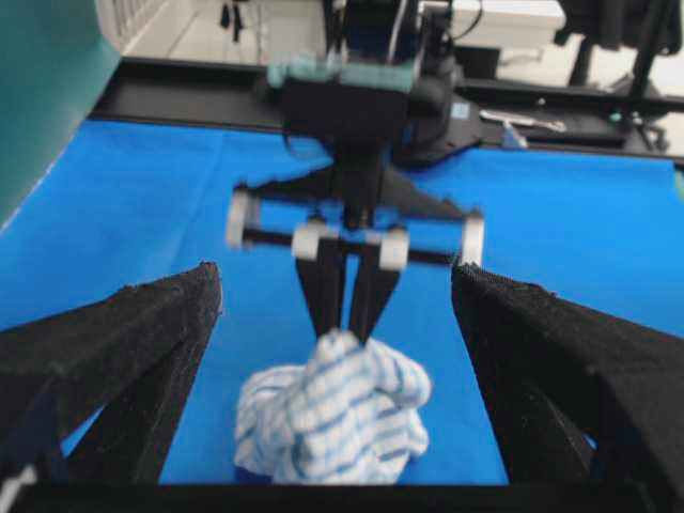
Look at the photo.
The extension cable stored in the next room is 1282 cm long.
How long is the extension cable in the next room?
1282 cm
Using depth, how far is the point at x=337, y=422 from the spot at x=49, y=304? Reply in plain English.
approx 33 cm
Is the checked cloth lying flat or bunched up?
The checked cloth is bunched up in a crumpled heap.
Give the depth of the point at x=337, y=422 relative to the camera. Reply in plain English.
32 cm, roughly.
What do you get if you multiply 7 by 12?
84
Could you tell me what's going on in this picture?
A black robotic gripper is seen over a crumpled pale blue and white checked cloth on a bright blue surface, with dark gripper parts framing the view.
camera to the spot at x=126, y=263 distance pls
Reply in plain English.
It's about 60 cm away.
Is the spot at x=634, y=372 nearer than 4 cm to the camera or not? (Y/N)
N
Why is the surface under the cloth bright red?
It isn't red; it's bright blue.
